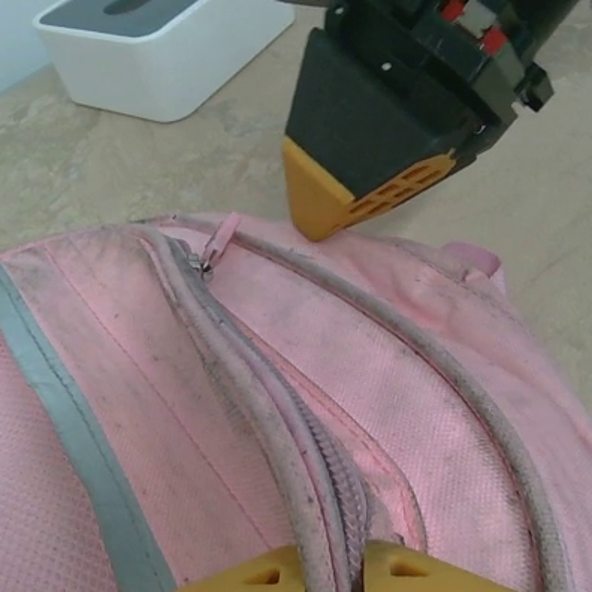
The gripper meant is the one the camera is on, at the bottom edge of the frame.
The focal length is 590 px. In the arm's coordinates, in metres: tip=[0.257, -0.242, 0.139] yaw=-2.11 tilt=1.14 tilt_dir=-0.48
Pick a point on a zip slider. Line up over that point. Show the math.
Zip slider: at (227, 227)
Where the gripper would land: (338, 576)
Error right in the image ≈ -0.039 m
Error up in the image ≈ 0.124 m
Image right, in the arm's axes = (cos(yaw), sin(yaw)) = (cos(-2.11), sin(-2.11)) = (-0.513, -0.858)
Image up, in the arm's axes = (-sin(yaw), cos(yaw)) = (0.858, -0.513)
Move = error right × image right + error up × image up = -0.039 × (-0.513, -0.858) + 0.124 × (0.858, -0.513) = (0.126, -0.030) m
Target = tip + move = (0.257, -0.242) + (0.126, -0.030) = (0.383, -0.272) m
Distance to move = √(0.126² + (-0.030)²) = 0.130 m
Lined up already (within 0.02 m)? 0.130 ≥ 0.02, so no
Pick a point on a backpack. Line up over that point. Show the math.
Backpack: at (90, 352)
Where the gripper would land: (338, 576)
Error right in the image ≈ -0.073 m
Error up in the image ≈ 0.074 m
Image right, in the arm's axes = (cos(yaw), sin(yaw)) = (cos(-2.11), sin(-2.11)) = (-0.513, -0.858)
Image up, in the arm's axes = (-sin(yaw), cos(yaw)) = (0.858, -0.513)
Move = error right × image right + error up × image up = -0.073 × (-0.513, -0.858) + 0.074 × (0.858, -0.513) = (0.101, 0.025) m
Target = tip + move = (0.257, -0.242) + (0.101, 0.025) = (0.358, -0.217) m
Distance to move = √(0.101² + 0.025²) = 0.104 m
Lined up already (within 0.02 m)? 0.104 ≥ 0.02, so no
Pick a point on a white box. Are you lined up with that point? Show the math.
White box: at (144, 59)
Where the gripper would land: (338, 576)
Error right in the image ≈ -0.136 m
Error up in the image ≈ 0.368 m
Image right, in the arm's axes = (cos(yaw), sin(yaw)) = (cos(-2.11), sin(-2.11)) = (-0.513, -0.858)
Image up, in the arm's axes = (-sin(yaw), cos(yaw)) = (0.858, -0.513)
Move = error right × image right + error up × image up = -0.136 × (-0.513, -0.858) + 0.368 × (0.858, -0.513) = (0.386, -0.072) m
Target = tip + move = (0.257, -0.242) + (0.386, -0.072) = (0.643, -0.314) m
Distance to move = √(0.386² + (-0.072)²) = 0.393 m
Lined up (within 0.02 m)? 0.393 ≥ 0.02, so no
